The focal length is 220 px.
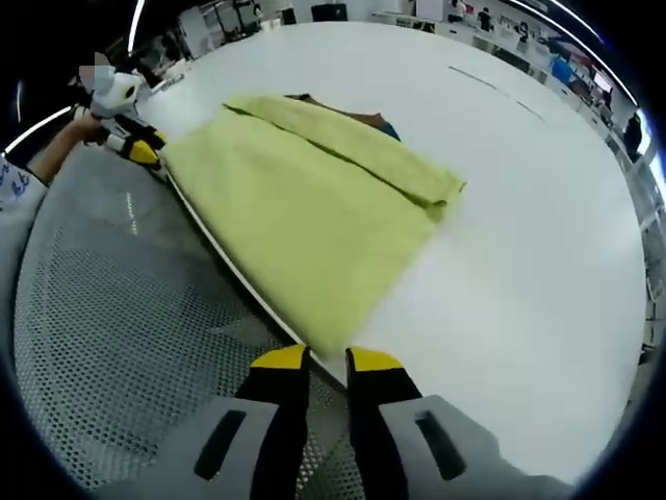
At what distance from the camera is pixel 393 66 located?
304mm

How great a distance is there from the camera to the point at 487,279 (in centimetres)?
13.1

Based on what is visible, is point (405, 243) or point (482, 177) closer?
point (405, 243)

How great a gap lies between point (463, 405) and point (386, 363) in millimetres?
81

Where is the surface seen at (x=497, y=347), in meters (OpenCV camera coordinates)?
(0.118, 0.067, 0.109)

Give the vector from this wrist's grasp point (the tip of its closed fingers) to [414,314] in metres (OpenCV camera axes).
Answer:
(0.044, -0.015, 0.003)

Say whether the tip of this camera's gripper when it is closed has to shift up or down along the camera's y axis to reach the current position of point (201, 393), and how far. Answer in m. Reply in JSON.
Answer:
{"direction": "down", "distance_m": 0.055}

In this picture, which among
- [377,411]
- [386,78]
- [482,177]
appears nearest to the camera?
[377,411]

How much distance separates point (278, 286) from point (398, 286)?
0.08 m

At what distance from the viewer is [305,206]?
0.549ft

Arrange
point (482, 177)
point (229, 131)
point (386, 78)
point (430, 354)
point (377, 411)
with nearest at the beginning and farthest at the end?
point (377, 411) < point (430, 354) < point (482, 177) < point (229, 131) < point (386, 78)

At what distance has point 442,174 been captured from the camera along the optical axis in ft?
0.50

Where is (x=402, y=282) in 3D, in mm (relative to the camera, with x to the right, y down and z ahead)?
(48, 21, 139)

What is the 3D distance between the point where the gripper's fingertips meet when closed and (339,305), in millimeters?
23

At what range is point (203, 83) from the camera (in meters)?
0.43

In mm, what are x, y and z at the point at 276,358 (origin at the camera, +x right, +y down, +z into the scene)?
(-24, 49, 90)

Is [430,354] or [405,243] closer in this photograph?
[430,354]

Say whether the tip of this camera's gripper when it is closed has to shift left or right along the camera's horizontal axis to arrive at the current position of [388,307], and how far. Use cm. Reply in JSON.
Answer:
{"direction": "right", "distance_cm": 2.7}

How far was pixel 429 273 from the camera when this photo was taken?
0.459 feet

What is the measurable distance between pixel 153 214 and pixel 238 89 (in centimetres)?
30.8

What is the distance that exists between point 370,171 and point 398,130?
0.272 ft

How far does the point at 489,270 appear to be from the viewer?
13.4cm

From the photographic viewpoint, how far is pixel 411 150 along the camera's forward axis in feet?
0.56

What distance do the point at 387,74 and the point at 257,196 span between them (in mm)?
326

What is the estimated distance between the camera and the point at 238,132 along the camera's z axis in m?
0.23

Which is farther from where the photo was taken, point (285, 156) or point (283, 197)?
point (285, 156)

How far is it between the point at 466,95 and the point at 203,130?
0.42 meters
